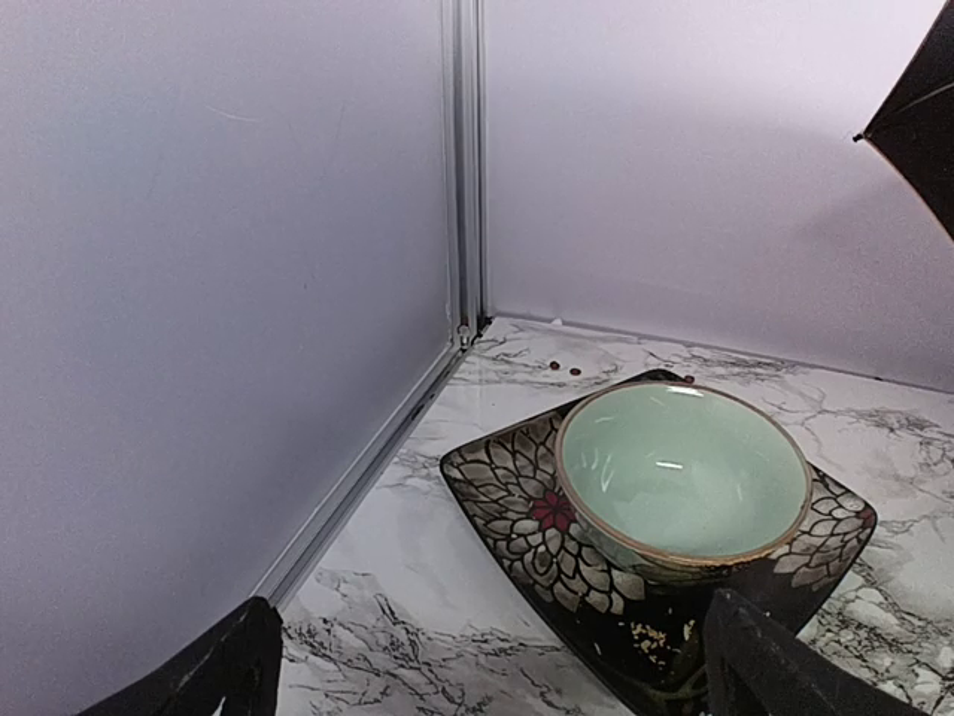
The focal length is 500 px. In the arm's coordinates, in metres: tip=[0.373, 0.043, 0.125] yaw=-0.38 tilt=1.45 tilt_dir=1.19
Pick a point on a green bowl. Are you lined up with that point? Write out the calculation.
Green bowl: pixel (678, 470)
Going straight down, the gripper lands: below the picture
Gap right in the picture ≈ 0.098 m
Gap up in the picture ≈ 0.129 m
Picture right, in the arm's axes = (cos(yaw), sin(yaw)) = (cos(-0.38), sin(-0.38)) = (0.929, -0.371)
Picture up, in the arm's axes = (-sin(yaw), cos(yaw)) = (0.371, 0.929)
Move = gap right × picture right + gap up × picture up = 0.098 × (0.929, -0.371) + 0.129 × (0.371, 0.929) = (0.139, 0.083) m
New position = tip + move = (0.373, 0.043) + (0.139, 0.083) = (0.512, 0.126) m
Distance to move = √(0.139² + 0.083²) = 0.162 m
Lined up (within 0.02 m)? 0.162 ≥ 0.02, so no
